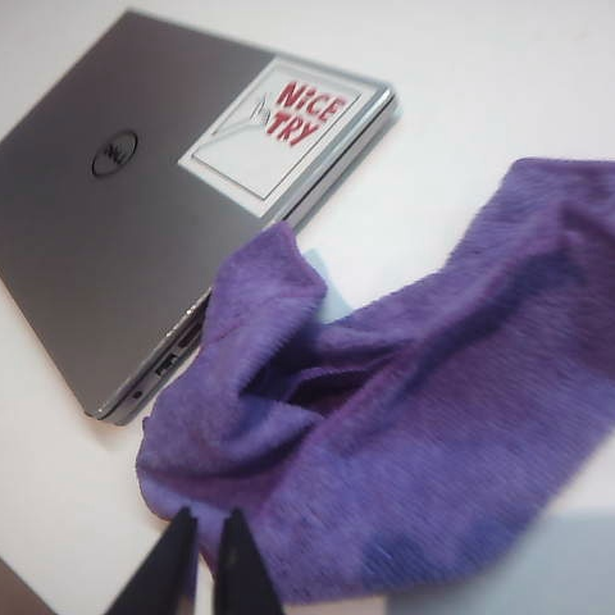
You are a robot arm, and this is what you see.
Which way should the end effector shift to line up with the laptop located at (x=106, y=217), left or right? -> left
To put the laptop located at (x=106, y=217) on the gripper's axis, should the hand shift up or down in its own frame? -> down
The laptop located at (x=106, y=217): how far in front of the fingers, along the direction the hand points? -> 27.7 cm
